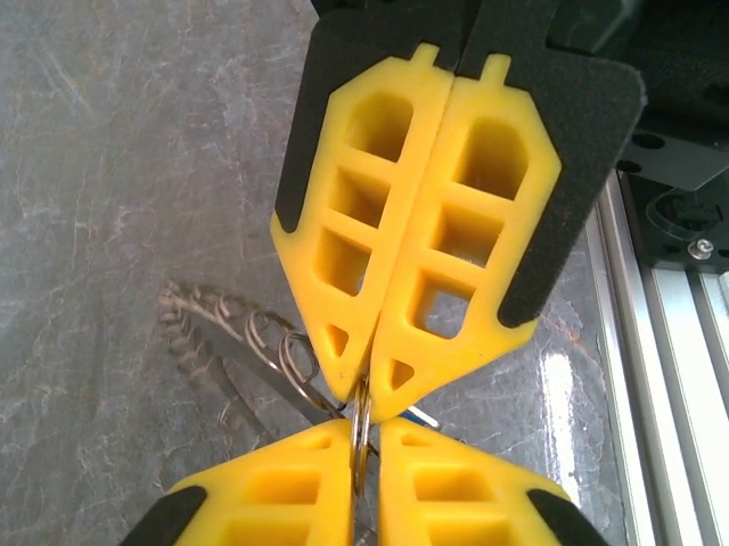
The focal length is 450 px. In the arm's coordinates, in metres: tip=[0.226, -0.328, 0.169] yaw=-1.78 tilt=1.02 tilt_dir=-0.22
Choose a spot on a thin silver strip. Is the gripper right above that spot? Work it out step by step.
Thin silver strip: pixel (644, 370)
Going straight down, the gripper lands at: (368, 509)
Error right in the picture: about 0.163 m
Error up in the picture: about 0.070 m
Picture right, in the arm's axes = (cos(yaw), sin(yaw)) = (cos(-1.78), sin(-1.78)) = (-0.208, -0.978)
Picture up, in the arm's axes = (-sin(yaw), cos(yaw)) = (0.978, -0.208)
Move = error right * picture right + error up * picture up = 0.163 * (-0.208, -0.978) + 0.070 * (0.978, -0.208) = (0.035, -0.174) m
Target = tip + move = (0.226, -0.328) + (0.035, -0.174) = (0.261, -0.502) m
Distance to move = sqrt(0.035^2 + (-0.174)^2) = 0.177 m
Lined up (within 0.02 m)? 0.177 >= 0.02, so no
